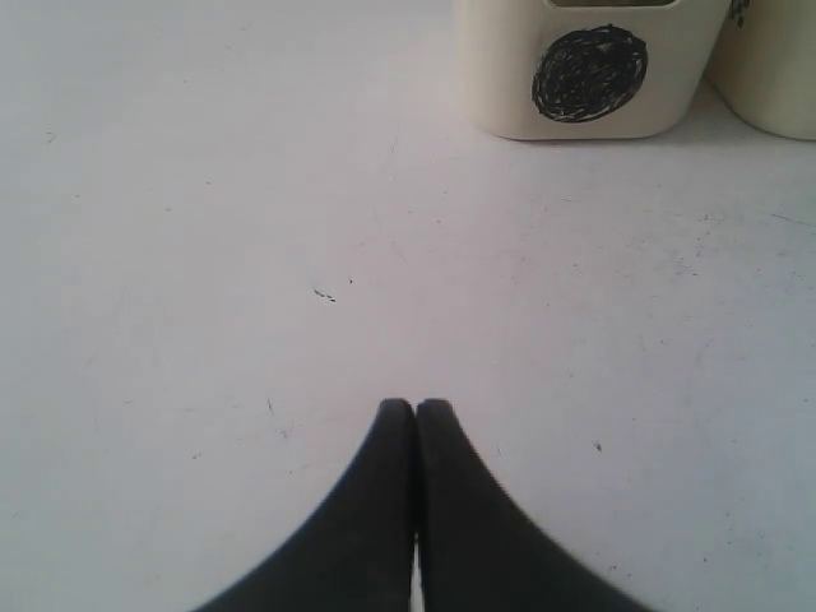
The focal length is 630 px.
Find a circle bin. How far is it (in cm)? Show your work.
Position in the image: (585, 72)
Opposite edges: (459, 69), (703, 69)
Size in pixels = 703 - 459 = 244 px
Real size ~ 15.1 cm
Distance from the camera = focal length * real size / size in pixels = 630 * 15.1 / 244 = 39.0 cm
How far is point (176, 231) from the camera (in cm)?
36.1
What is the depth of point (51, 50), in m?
0.554
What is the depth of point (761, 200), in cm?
37.7
